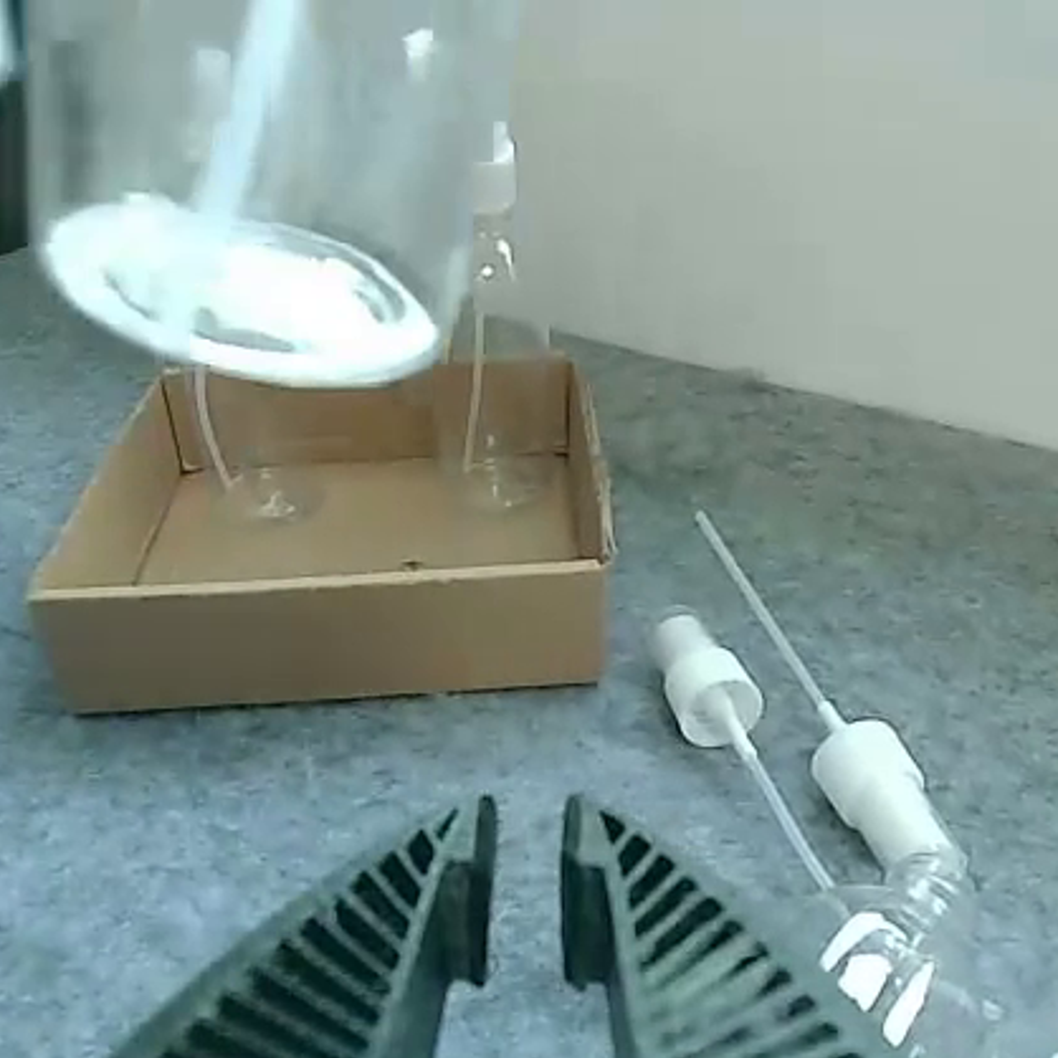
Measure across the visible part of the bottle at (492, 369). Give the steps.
Real size ≈ 12.1 cm
Endpoints: (488, 158), (496, 510)
Size in the image = sqrt((496 - 488)^2 + (510 - 158)^2) = 352 px
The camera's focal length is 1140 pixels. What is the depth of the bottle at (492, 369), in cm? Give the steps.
Distance from the camera = focal length * real size / size in the image = 1140 * 12.1 / 352 = 39.2 cm
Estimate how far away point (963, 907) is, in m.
0.244
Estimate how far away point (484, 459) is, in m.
0.416
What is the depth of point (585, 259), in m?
0.519
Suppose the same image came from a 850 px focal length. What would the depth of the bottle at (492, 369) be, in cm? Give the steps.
Distance from the camera = focal length * real size / size in the image = 850 * 12.1 / 352 = 29.2 cm
